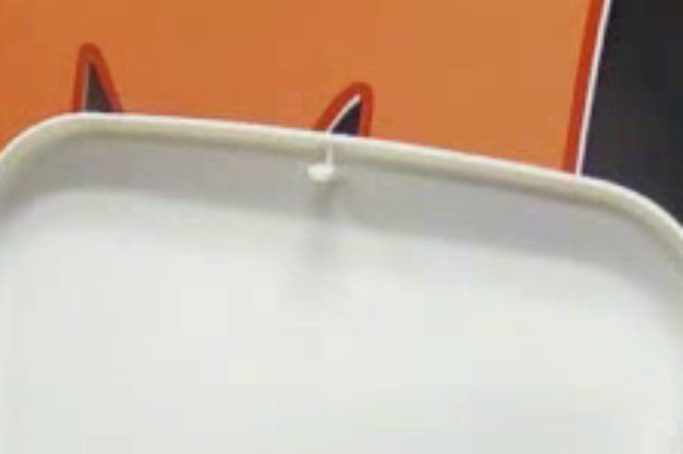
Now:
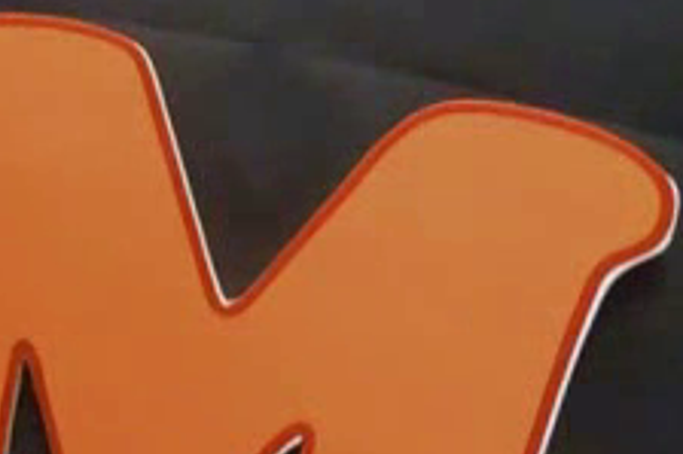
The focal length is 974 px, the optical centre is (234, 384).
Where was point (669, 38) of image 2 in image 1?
out of view
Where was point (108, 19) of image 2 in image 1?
out of view
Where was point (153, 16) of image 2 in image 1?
out of view
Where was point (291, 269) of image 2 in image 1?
out of view
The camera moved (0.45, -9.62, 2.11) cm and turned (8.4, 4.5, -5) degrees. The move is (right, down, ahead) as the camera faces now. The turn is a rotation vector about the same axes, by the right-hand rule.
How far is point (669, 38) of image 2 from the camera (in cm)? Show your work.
Same point in image 1: out of view, so can't triangulate
Estimated depth ~ 33.8 cm
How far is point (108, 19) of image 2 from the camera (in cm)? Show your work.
Same point in image 1: out of view, so can't triangulate
Estimated depth ~ 39.3 cm
